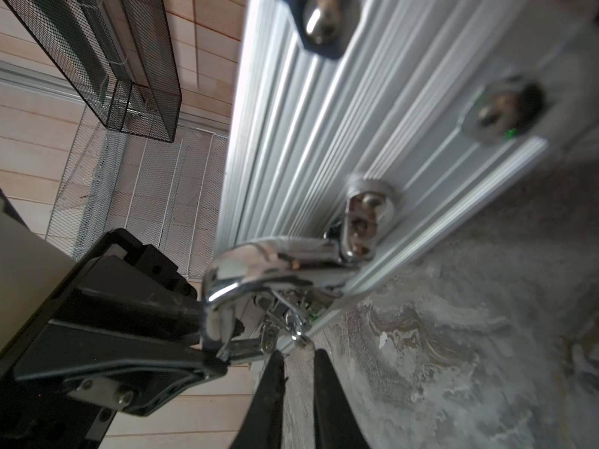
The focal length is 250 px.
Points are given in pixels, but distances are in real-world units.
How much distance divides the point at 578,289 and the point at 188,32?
593 mm

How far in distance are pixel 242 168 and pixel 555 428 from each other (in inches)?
5.25

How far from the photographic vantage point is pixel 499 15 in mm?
39

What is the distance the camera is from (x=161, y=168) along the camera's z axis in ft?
2.049

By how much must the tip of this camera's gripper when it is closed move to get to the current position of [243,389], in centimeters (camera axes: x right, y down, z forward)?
(-14.8, 35.2, 56.3)

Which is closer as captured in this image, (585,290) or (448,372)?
(585,290)

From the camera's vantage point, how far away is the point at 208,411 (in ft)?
2.073

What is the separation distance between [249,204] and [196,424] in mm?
745

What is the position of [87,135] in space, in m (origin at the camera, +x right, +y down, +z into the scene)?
(-0.507, -0.198, 0.596)

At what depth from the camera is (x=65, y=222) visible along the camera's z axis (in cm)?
55.0

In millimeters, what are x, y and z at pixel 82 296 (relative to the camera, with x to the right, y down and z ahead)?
(-101, 31, 117)

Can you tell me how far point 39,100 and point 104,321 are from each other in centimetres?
76.7

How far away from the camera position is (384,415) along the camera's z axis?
167 mm

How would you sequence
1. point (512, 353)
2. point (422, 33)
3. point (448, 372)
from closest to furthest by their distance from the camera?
point (422, 33), point (512, 353), point (448, 372)

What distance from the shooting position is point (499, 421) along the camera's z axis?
10.3 cm

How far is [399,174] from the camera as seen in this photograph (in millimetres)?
63

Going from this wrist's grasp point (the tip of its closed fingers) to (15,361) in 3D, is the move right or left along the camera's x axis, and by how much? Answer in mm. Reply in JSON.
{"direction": "left", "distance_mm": 113}

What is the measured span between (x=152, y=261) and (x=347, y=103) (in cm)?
15.5

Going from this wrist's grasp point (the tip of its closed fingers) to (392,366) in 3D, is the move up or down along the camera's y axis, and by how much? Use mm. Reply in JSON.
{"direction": "down", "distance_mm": 38}

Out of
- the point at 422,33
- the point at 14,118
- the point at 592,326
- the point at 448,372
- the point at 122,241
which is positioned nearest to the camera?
the point at 422,33

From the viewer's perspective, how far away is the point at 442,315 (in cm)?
13.6

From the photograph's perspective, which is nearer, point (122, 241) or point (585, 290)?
point (585, 290)

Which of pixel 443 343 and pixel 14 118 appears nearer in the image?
pixel 443 343

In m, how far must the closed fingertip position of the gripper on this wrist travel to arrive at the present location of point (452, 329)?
0.084

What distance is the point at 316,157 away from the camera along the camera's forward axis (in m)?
0.066

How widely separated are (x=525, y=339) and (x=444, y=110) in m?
0.100

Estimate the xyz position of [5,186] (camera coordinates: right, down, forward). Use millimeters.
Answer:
(-646, -78, 550)
